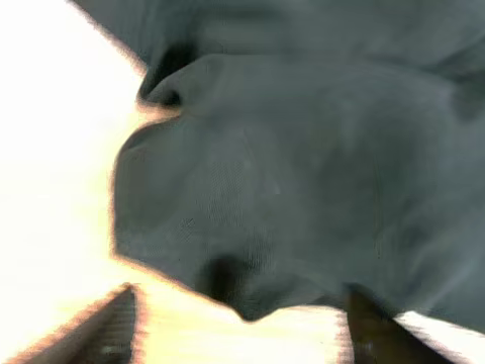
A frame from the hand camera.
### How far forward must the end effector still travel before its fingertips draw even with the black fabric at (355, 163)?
4.4 in

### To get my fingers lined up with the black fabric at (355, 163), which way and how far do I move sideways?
Right 2.6 in

